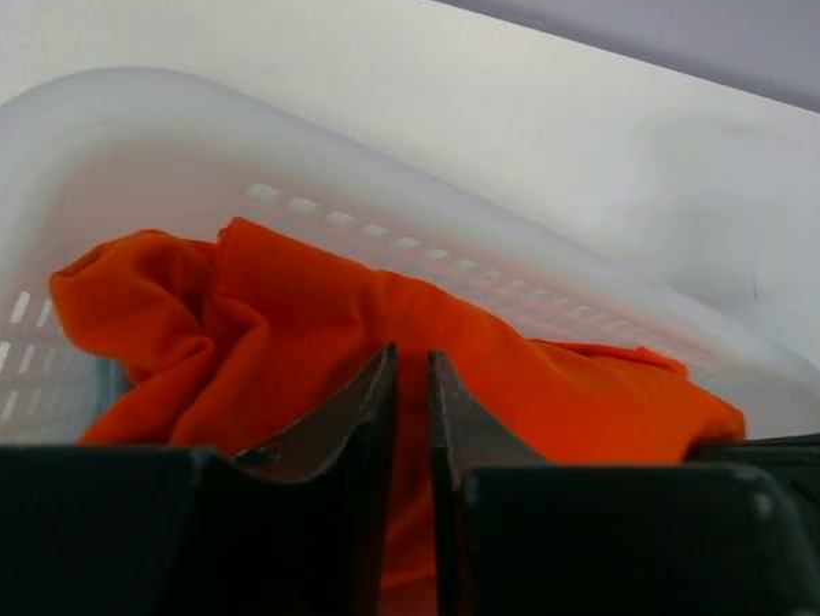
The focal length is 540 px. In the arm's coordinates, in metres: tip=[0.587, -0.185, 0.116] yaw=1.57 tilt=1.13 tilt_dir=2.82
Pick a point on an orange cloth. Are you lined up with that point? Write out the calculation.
Orange cloth: pixel (236, 334)
Where the gripper would land if it went straight down: (403, 361)
Offset right in the picture: about -0.046 m
Offset up in the picture: about 0.005 m
Picture right, in the arm's axes = (cos(yaw), sin(yaw)) = (cos(1.57), sin(1.57)) = (0.001, 1.000)
Picture up, in the arm's axes = (-sin(yaw), cos(yaw)) = (-1.000, 0.001)
Move = offset right * picture right + offset up * picture up = -0.046 * (0.001, 1.000) + 0.005 * (-1.000, 0.001) = (-0.005, -0.046) m
Goal = tip + move = (0.587, -0.185) + (-0.005, -0.046) = (0.582, -0.231) m
Length of the move = sqrt((-0.005)^2 + (-0.046)^2) = 0.046 m
Lined up (within 0.02 m)? 0.046 >= 0.02, so no
